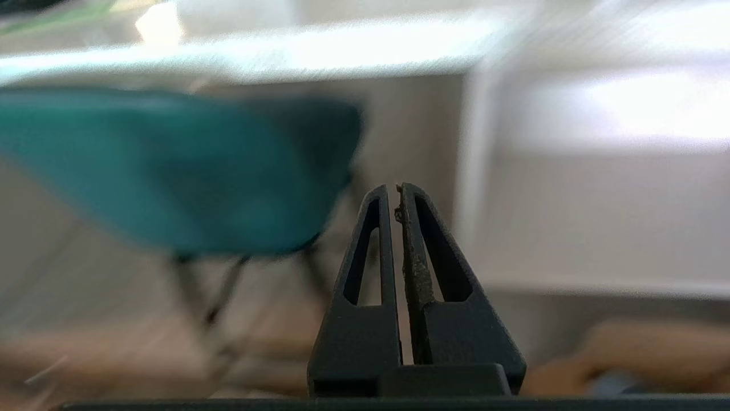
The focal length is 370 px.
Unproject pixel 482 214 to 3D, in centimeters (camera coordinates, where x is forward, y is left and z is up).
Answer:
(65.5, -20.5, -1.3)

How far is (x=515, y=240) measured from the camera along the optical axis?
60.8cm

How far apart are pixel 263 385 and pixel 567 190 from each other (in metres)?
0.847

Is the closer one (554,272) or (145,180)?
(145,180)

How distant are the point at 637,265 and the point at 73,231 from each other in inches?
71.06

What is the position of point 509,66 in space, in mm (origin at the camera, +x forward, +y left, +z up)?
(322, -125, 124)

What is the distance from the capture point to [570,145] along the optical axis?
2.455 ft

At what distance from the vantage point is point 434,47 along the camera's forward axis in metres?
0.317

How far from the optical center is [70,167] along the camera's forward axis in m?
0.388

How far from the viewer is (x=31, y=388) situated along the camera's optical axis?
3.285 ft

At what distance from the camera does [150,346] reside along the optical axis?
3.452 ft

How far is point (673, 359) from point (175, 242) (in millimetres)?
848

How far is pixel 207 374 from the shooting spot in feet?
3.204

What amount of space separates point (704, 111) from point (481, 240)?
48.0 cm

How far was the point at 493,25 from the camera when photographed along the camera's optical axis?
301 millimetres

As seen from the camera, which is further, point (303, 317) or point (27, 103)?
point (303, 317)

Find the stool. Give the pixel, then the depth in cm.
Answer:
[171,172], 38.1 cm

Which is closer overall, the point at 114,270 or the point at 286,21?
the point at 286,21
